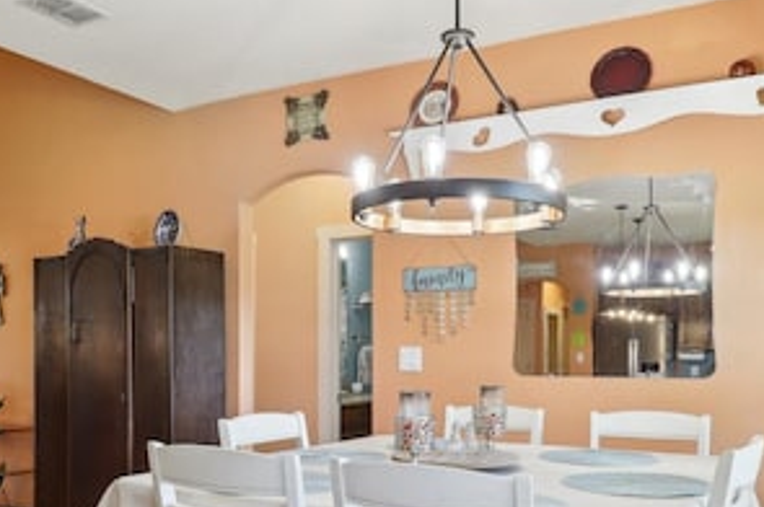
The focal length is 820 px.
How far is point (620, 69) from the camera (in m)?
3.406
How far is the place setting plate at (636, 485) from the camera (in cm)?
210.2
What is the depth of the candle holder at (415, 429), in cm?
246.3
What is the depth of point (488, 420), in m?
2.523
